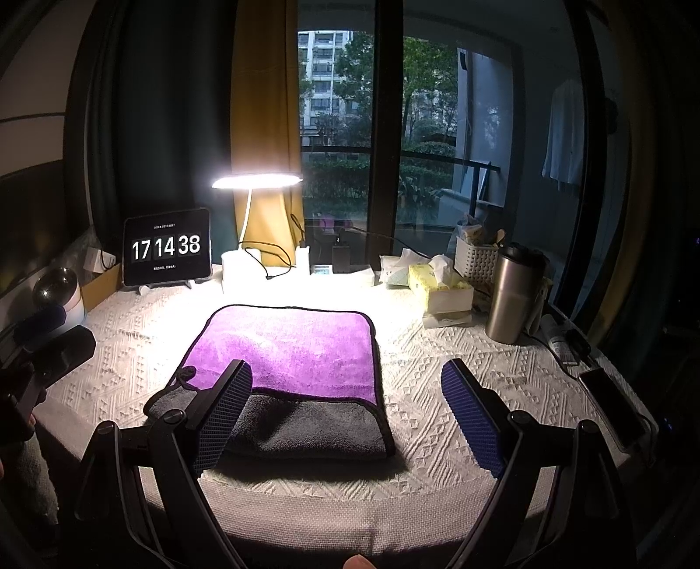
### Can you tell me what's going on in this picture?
Two gripper jaws reach over a lamp-lit table by a window, where a folded purple and grey cloth lies among everyday household items.

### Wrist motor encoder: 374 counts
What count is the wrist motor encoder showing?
The wrist motor encoder is showing 374 counts.

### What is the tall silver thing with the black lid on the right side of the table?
It's a metal tumbler for drinks.

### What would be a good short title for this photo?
Folded Cloth Under Lamplight

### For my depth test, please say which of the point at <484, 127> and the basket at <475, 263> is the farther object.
The point at <484, 127>

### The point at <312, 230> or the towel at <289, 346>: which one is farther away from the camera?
The point at <312, 230>

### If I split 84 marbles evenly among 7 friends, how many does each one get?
Each friend gets 12 marbles.

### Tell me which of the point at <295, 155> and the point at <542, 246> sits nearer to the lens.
The point at <295, 155>

